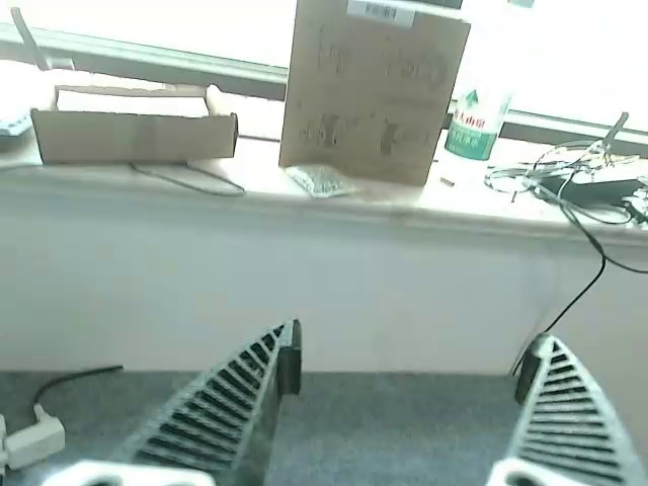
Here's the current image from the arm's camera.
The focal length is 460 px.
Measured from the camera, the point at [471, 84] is fifty-six centimetres away.
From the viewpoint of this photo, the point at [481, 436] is fifty-seven centimetres away.
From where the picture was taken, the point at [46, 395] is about fifty-four centimetres away.
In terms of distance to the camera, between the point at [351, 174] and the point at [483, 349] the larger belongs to the point at [483, 349].
